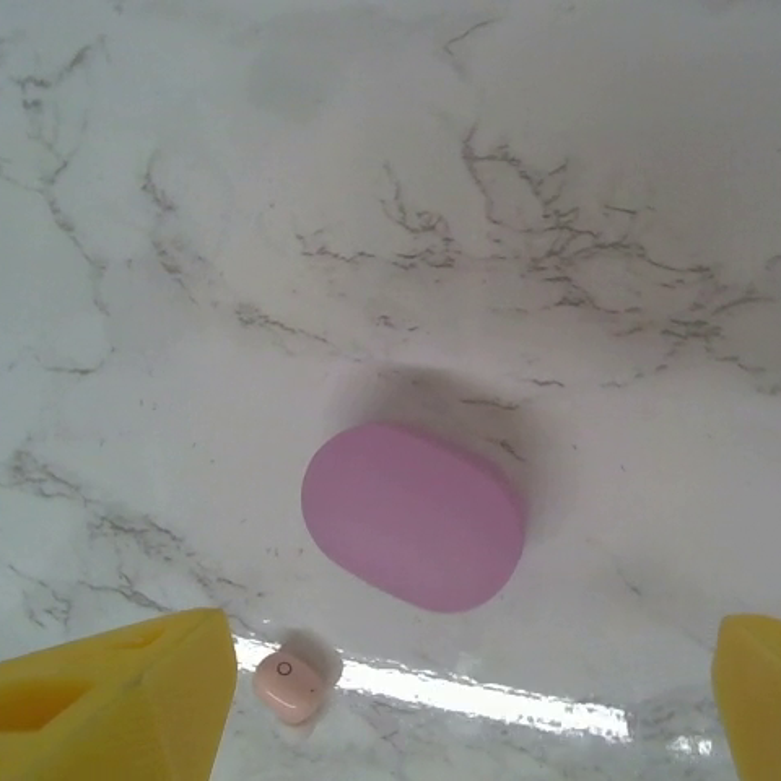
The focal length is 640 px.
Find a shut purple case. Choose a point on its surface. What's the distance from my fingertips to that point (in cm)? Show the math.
Where the fingertips would meet: pixel (473, 639), depth ≈ 9.3 cm
Shut purple case: pixel (412, 514), depth ≈ 16.1 cm
Ahead = object depth - fingertip depth = 16.1 - 9.3 = 6.8 cm
Right of the fingertips ≈ -1.5 cm
Down from the fingertips ≈ -0.6 cm
Straight-line distance = √(ahead² + right² + down²) = √(6.8² + (-1.5)² + (-0.6)²) = 7.0 cm
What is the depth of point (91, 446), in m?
0.21
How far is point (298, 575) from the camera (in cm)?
19.5
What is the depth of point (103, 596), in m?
0.21
